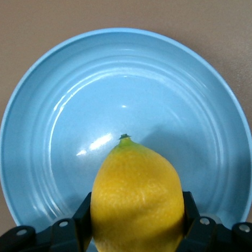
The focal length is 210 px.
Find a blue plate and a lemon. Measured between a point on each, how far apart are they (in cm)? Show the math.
Blue plate: pixel (61, 118), depth: about 17.8 cm
Lemon: pixel (137, 196), depth: about 11.3 cm
Difference across the image: about 8.3 cm
Depth difference = 17.8 - 11.3 = 6.5 cm
Distance = sqrt(difference across the image^2 + depth difference^2) = sqrt(8.3^2 + 6.5^2) = 10.5 cm
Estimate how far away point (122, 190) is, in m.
0.114
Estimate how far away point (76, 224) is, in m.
0.115
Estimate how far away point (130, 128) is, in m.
0.169
